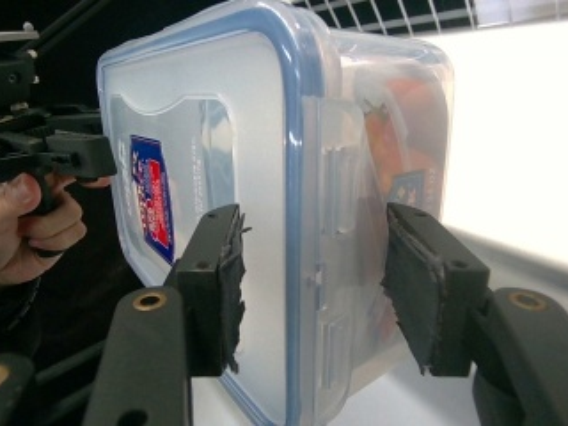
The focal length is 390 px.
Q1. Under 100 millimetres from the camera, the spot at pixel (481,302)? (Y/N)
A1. Y.

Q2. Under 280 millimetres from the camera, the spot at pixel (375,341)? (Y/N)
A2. Y.

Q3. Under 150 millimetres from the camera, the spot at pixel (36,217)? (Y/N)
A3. N.

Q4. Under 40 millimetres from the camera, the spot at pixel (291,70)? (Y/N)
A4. N.

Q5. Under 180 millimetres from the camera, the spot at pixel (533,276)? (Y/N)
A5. N.

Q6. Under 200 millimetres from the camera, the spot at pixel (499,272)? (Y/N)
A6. N.

